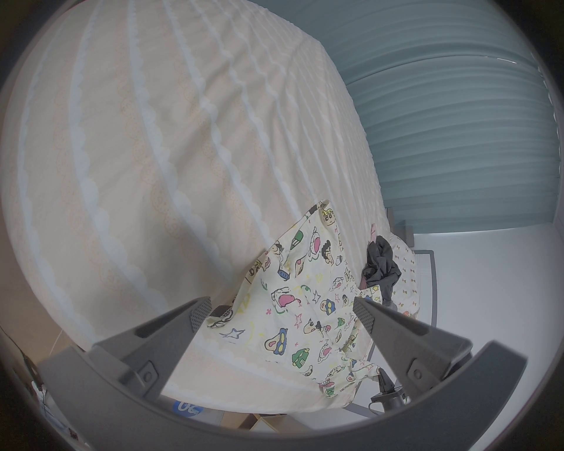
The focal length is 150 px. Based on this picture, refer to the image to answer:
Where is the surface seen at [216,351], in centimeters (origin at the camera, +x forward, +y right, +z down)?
(14.3, -7.7, 15.1)

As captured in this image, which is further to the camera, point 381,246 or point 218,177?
point 381,246

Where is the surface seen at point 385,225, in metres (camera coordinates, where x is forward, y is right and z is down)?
(1.072, 0.841, 0.000)

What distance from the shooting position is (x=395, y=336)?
4.9 cm

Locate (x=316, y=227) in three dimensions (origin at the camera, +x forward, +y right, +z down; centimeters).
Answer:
(30.7, 7.2, 0.3)

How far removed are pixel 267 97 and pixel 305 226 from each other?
0.250 metres

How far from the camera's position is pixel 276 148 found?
0.790ft

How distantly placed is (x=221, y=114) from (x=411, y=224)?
2046mm

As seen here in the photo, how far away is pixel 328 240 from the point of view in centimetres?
33.7

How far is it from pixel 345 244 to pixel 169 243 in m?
0.422

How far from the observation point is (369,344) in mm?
775

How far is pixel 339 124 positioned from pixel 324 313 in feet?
2.013

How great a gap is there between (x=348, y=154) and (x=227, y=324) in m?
0.632

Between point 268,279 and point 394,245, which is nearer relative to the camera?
point 268,279

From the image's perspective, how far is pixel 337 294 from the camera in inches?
13.99

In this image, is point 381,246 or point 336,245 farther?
point 381,246

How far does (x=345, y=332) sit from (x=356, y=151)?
748 millimetres

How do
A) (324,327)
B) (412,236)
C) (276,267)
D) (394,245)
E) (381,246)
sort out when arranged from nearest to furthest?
(276,267), (324,327), (381,246), (394,245), (412,236)

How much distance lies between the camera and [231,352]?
15.5 cm

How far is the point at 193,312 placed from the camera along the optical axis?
0.225 feet

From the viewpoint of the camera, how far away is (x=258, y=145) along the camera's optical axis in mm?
213

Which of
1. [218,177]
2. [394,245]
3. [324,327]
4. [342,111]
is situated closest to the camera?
[218,177]

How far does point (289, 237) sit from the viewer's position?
250 mm
